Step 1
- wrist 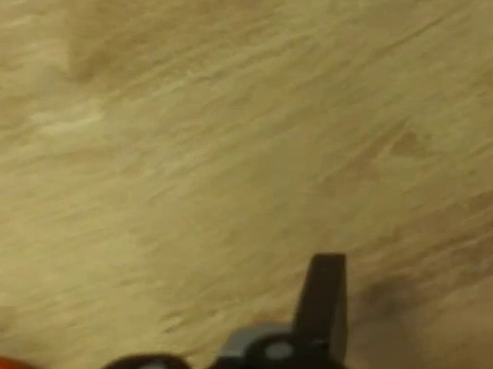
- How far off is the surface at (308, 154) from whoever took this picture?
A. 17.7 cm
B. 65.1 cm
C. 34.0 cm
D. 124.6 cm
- A
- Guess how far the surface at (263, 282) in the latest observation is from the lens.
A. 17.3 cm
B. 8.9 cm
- A
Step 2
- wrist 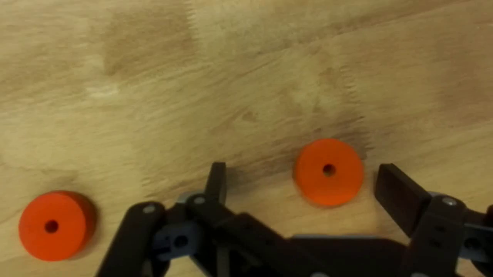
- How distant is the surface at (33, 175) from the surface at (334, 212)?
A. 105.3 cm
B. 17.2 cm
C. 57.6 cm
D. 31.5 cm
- B
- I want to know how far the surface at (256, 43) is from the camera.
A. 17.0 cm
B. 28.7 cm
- A
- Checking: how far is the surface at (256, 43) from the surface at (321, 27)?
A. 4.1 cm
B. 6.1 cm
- A
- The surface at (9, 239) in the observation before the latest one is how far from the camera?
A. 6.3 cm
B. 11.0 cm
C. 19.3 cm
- C
